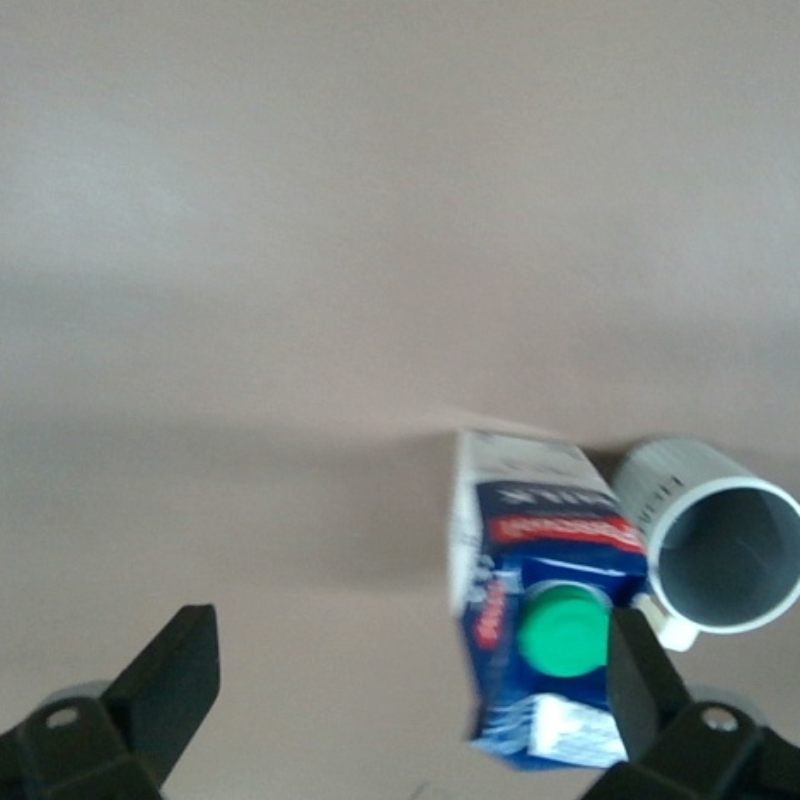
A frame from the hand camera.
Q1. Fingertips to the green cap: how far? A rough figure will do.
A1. roughly 8 cm

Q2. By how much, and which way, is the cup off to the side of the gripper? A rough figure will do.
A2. right by 17 cm

